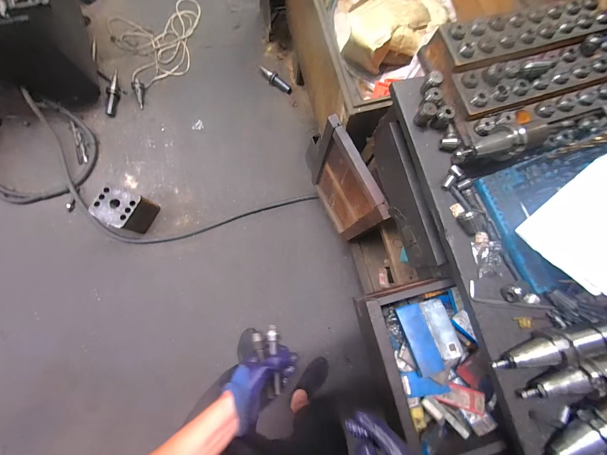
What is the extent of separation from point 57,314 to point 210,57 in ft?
5.244

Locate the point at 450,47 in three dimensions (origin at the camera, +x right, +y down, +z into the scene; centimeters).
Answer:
(27.2, -33.4, 47.6)

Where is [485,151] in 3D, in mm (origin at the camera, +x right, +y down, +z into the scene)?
(307, -128, 435)

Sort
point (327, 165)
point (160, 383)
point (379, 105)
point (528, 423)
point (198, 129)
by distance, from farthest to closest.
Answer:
1. point (198, 129)
2. point (160, 383)
3. point (327, 165)
4. point (379, 105)
5. point (528, 423)

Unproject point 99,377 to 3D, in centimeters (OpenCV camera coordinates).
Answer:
(-88.9, 65.6, 112.1)

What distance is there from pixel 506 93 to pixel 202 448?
0.778 metres

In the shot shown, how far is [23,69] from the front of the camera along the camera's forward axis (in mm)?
1003

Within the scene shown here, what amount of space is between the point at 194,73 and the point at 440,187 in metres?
1.389

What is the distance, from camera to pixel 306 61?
1.017m

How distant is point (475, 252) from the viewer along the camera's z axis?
479 mm

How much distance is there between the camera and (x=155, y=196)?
1225 mm

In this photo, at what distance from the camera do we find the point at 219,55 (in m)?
1.355

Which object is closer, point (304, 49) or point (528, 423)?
point (528, 423)

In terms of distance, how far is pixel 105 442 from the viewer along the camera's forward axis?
1062 millimetres

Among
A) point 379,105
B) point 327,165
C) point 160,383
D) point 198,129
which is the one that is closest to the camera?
point 379,105

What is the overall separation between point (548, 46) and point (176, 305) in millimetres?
1462

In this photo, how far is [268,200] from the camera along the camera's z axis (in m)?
1.269

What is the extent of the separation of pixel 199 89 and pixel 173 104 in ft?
0.501

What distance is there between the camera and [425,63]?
1.756ft

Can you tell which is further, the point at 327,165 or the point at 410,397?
the point at 327,165

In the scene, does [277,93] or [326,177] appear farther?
[277,93]

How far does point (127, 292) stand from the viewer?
3.861ft

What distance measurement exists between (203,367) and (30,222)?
1.010 m
